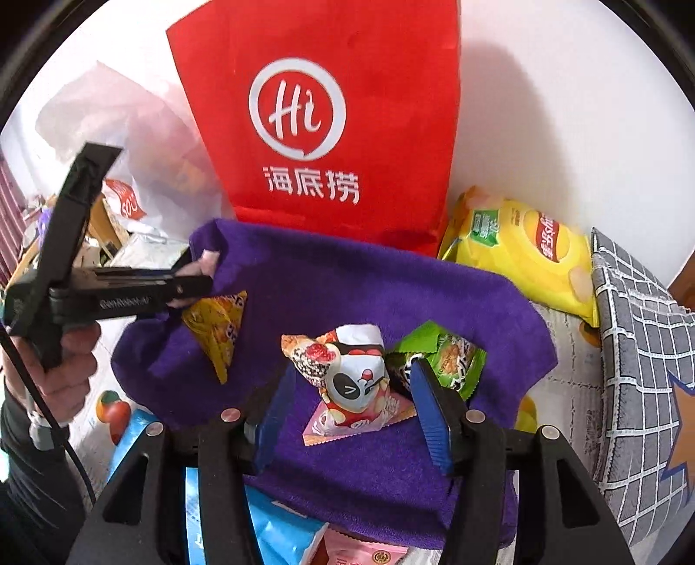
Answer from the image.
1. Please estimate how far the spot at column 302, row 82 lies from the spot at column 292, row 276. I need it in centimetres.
17.8 centimeters
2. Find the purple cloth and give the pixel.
column 348, row 282
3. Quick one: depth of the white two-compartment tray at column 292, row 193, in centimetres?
not in frame
